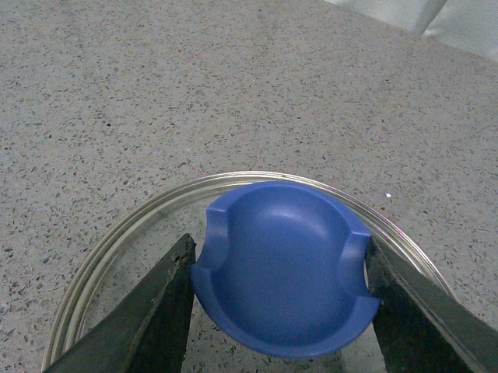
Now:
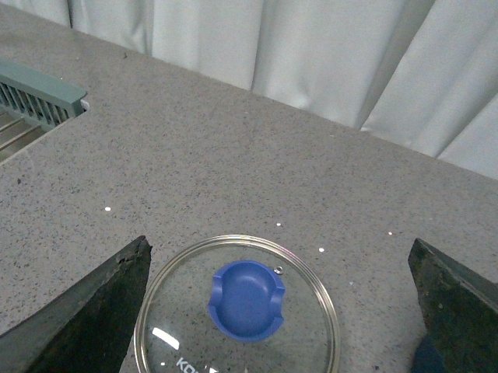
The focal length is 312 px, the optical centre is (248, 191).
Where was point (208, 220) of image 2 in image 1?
[206, 145]
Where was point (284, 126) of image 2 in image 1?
[316, 24]
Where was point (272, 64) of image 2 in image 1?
out of view
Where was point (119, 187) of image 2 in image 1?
[62, 93]
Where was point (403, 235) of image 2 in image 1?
out of view
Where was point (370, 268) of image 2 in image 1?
[468, 225]
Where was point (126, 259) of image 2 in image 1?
on the gripper
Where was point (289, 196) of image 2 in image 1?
[332, 116]
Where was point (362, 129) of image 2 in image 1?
[426, 33]
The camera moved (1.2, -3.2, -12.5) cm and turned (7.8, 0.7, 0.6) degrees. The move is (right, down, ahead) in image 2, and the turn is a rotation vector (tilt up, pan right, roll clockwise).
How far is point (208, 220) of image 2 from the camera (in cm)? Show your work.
Match in image 1: (206, 145)
Lens distortion: small
With the camera's turn undone = (206, 145) rotated by (-7.8, -0.7, -0.6) degrees = (202, 188)
Parallax in y = 188 - 220 = -32 px
Pixels from centre = 188 - 191 = -3 px
Depth = (focal length · move down - pixels from centre · move ahead) / parallax = (312 · (-3.2) - (-3) · (-12.5)) / (-32) = (-998.4 - 37.5) / (-32) = -1035.9 / (-32) = 32.4 cm
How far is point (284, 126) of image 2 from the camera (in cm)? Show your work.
Match in image 1: (316, 24)
Lens distortion: small
With the camera's turn undone = (316, 24) rotated by (-7.8, -0.7, -0.6) degrees = (307, 75)
Parallax in y = 75 - 126 = -51 px
Pixels from centre = 75 - 191 = -116 px
Depth = (focal length · move down - pixels from centre · move ahead) / parallax = (312 · (-3.2) - (-116) · (-12.5)) / (-51) = (-998.4 - 1450) / (-51) = -2448.4 / (-51) = 48.0 cm
